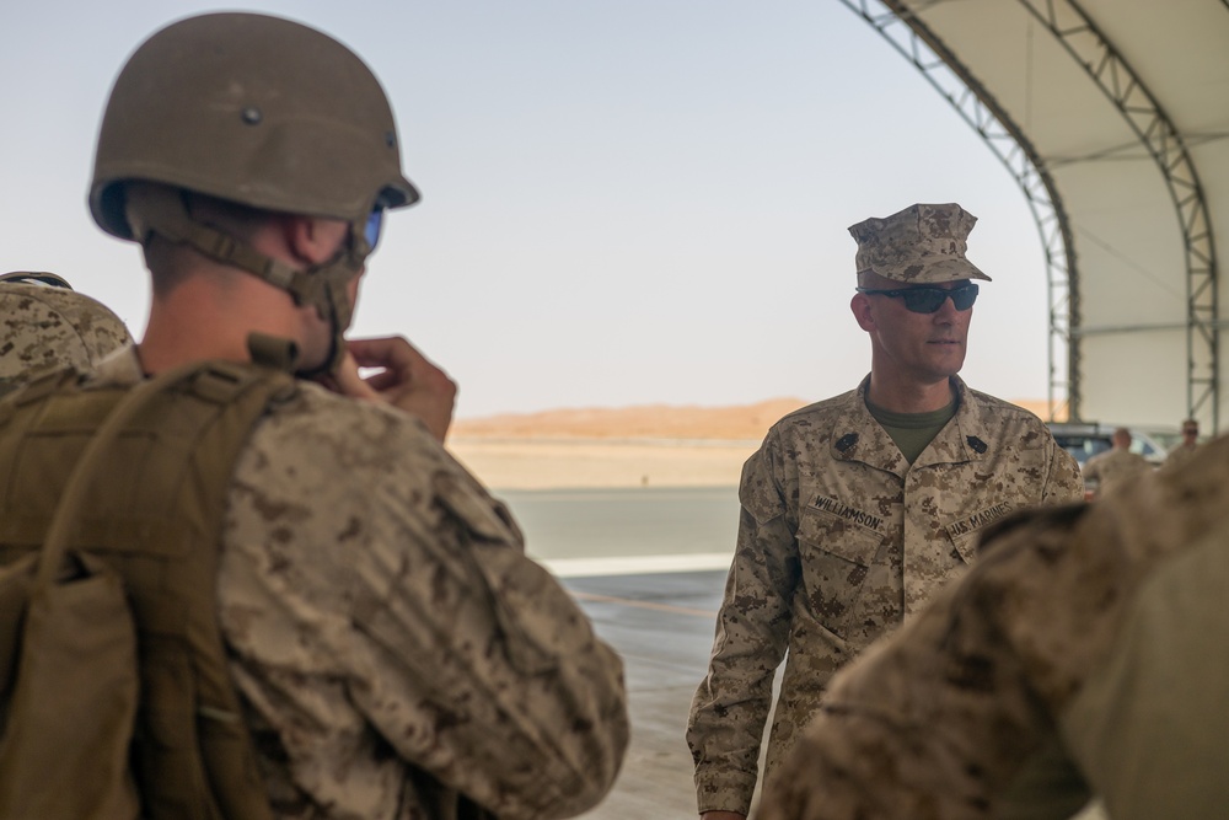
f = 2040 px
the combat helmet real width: 0.25 m
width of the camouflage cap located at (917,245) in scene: 0.16 m
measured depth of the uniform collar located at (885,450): 2.97 m
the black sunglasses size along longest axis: 0.17 m
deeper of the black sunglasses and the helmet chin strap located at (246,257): The black sunglasses
